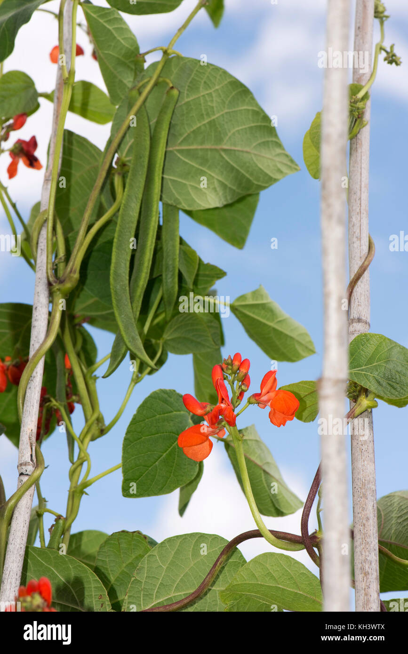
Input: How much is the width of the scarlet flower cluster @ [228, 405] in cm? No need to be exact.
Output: Best guess: 7 cm.
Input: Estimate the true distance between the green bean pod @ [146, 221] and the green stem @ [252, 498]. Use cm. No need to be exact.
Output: Around 22 cm.
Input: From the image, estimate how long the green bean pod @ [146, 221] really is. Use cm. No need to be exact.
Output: About 22 cm, I think.
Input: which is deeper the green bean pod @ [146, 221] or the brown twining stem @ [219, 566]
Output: The green bean pod is further away.
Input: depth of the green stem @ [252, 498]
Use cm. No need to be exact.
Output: It's about 50 cm away.
